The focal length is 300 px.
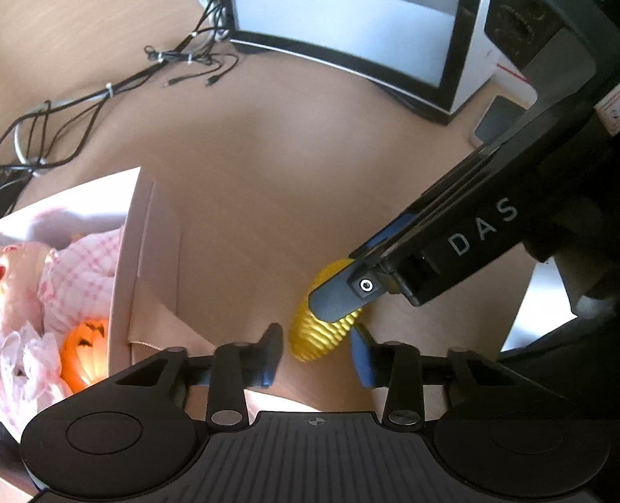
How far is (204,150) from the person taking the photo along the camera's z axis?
0.264m

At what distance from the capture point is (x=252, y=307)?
0.611ft

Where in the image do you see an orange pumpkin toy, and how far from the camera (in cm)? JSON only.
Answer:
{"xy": [85, 346], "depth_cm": 11.4}

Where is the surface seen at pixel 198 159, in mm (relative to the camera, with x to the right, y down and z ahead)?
(-103, -86, 258)

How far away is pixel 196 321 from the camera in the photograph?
7.13 inches

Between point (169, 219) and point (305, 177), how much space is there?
11.3cm

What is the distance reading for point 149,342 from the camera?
0.389ft

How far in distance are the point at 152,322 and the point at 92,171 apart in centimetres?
24.6

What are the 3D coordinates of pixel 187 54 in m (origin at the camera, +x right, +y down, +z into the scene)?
(-0.178, -0.288, 0.344)

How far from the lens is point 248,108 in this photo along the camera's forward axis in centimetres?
29.7

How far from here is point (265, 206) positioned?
227mm

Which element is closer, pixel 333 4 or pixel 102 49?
pixel 333 4

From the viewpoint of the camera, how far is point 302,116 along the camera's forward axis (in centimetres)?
28.6

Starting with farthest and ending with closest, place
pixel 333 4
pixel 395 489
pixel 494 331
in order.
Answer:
pixel 333 4, pixel 494 331, pixel 395 489

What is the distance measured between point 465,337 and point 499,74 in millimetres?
409

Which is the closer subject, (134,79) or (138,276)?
(138,276)

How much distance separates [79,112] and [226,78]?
22.7 cm

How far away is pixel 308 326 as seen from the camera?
15.5 cm
